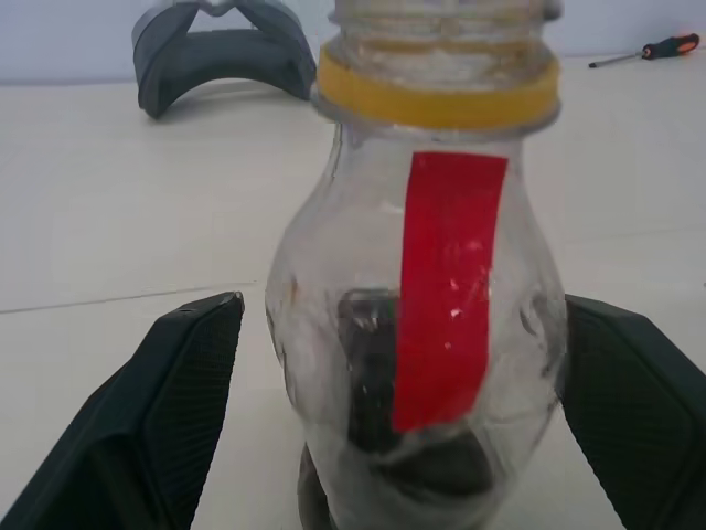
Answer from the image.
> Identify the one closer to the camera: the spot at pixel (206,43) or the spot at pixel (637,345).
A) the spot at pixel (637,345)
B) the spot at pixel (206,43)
A
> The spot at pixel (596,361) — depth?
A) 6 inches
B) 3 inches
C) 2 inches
B
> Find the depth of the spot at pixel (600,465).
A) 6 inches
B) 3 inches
B
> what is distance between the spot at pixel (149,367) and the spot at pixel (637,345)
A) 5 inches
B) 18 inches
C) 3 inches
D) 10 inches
C
